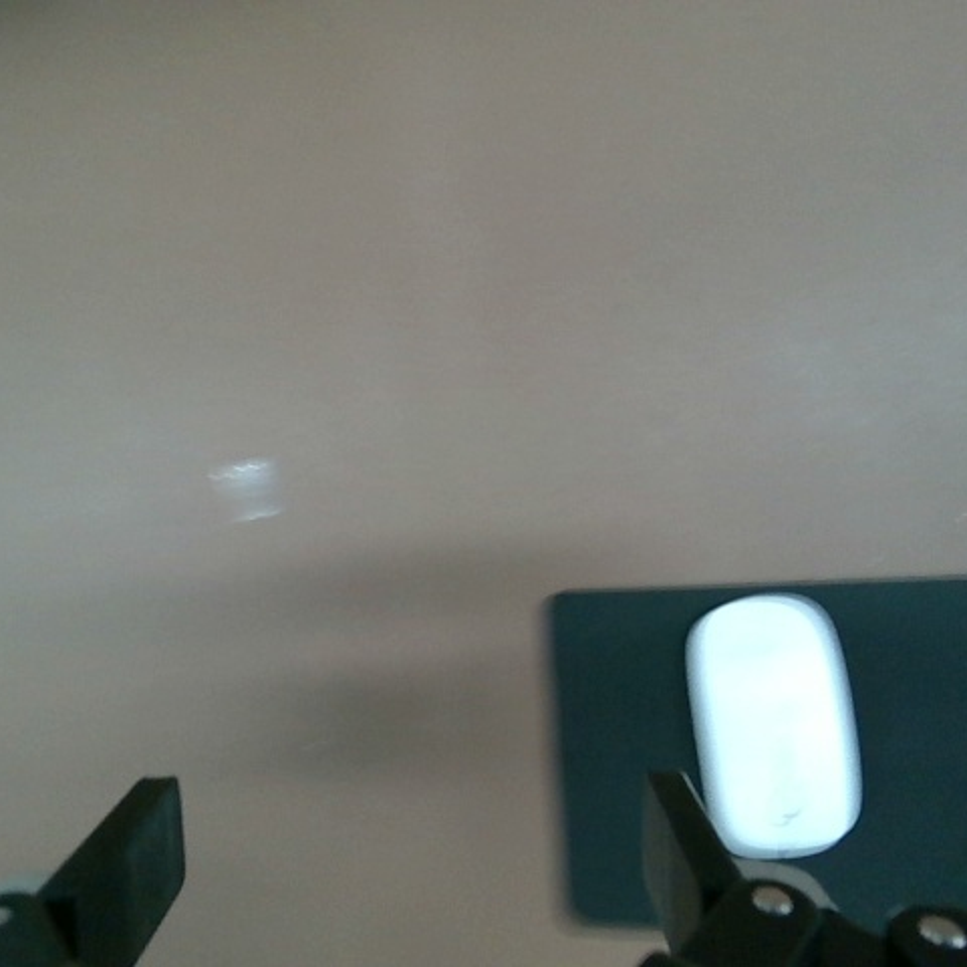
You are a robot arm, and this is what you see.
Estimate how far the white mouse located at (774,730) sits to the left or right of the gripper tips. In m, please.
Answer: 0.146 m to the right, approximately.
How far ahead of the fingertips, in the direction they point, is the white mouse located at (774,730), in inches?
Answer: 6.8 in forward.
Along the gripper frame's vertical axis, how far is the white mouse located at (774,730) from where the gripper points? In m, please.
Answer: It's 0.058 m down.
